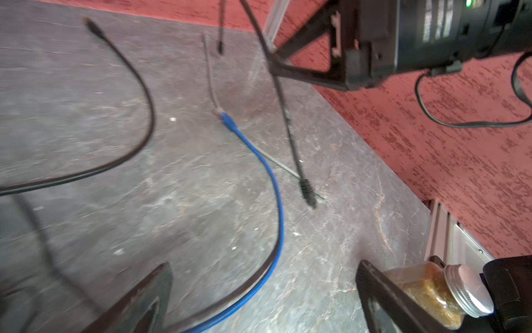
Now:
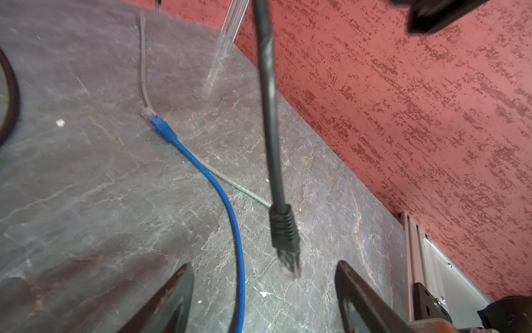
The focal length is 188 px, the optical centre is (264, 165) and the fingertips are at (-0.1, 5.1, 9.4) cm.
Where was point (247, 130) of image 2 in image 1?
[285, 121]
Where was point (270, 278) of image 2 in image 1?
[301, 226]
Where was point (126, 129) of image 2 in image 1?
[206, 122]
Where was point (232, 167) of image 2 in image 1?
[274, 149]
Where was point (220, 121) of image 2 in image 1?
[264, 115]
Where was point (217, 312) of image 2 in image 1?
[266, 236]
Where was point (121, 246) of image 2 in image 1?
[212, 192]
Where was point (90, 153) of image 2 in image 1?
[190, 138]
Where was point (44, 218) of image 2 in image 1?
[175, 172]
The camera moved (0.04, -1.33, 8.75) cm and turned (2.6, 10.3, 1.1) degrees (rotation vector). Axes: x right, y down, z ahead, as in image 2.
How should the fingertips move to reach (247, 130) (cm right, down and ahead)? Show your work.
Same point in image 1: (285, 121)
Lens distortion: small
Corrected for the turn = (285, 121) rotated by (-2.6, -10.3, -1.1) degrees = (250, 130)
Disparity in x = 250 - 247 = 3 px, too small to triangulate
Depth ≈ 33.8 cm
Right of the camera ≈ -3.0 cm
Down from the camera ≈ -5.9 cm
From the fingertips = (right, down, depth) - fingertips = (-3.0, -5.9, 33.8) - (-0.1, 5.1, 9.4) = (-2.9, -11.0, 24.4) cm
Between the fingers? no
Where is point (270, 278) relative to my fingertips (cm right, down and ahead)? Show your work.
Same point in image 1: (301, 226)
Lens distortion: small
Corrected for the turn = (301, 226) rotated by (-2.6, -10.3, -1.1) degrees = (268, 234)
Disparity in y = 234 - 278 = -44 px
Pixels from centre = 234 - 165 = 69 px
Depth = (focal length · move down - pixels from centre · move ahead) / disparity = (188 · (-1.33) - 69 · 8.75) / (-44) = (-250.04 - 603.75) / (-44) = -853.79 / (-44) = 19.4 cm
Right of the camera ≈ 0.7 cm
Down from the camera ≈ 11.0 cm
From the fingertips = (right, down, depth) - fingertips = (0.7, 11.0, 19.4) - (-0.1, 5.1, 9.4) = (0.8, 5.9, 10.0) cm
Between the fingers? no
